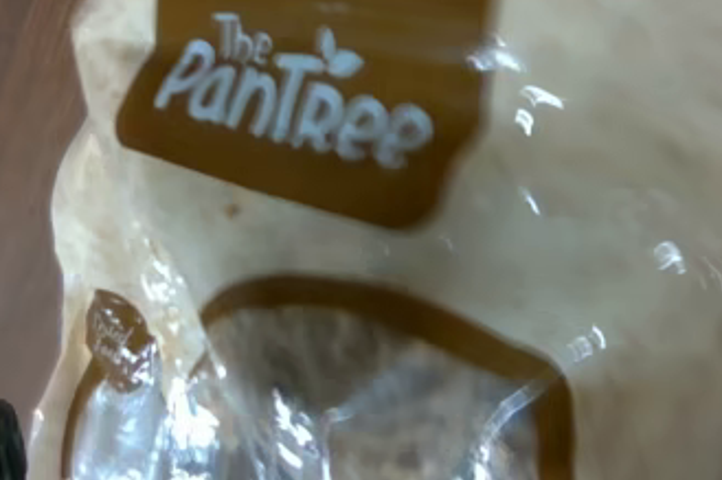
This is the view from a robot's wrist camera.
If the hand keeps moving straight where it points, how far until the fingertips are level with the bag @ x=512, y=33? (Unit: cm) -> 1.9 cm.
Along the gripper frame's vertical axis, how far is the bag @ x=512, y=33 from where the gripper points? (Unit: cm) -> 5.0 cm up.
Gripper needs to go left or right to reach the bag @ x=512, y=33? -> Right.
